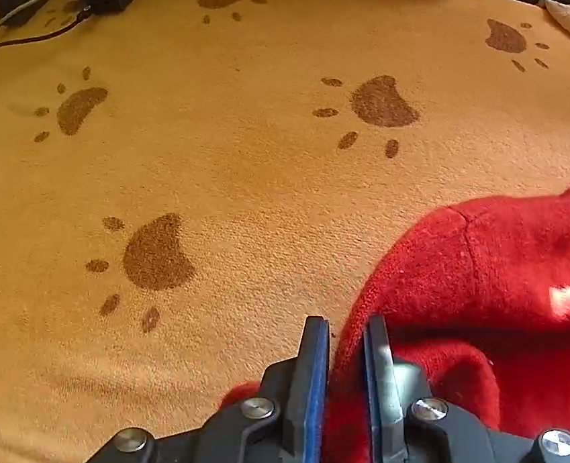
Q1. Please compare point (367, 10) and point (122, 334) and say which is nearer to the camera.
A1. point (122, 334)

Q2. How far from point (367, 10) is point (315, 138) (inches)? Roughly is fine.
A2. about 6 inches

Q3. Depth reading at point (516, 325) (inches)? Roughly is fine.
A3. about 6 inches

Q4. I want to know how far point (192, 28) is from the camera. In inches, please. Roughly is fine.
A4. about 12 inches

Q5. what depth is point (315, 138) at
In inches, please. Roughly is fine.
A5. about 10 inches

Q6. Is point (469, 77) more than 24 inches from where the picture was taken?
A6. no

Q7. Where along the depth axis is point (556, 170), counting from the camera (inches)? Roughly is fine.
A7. about 9 inches

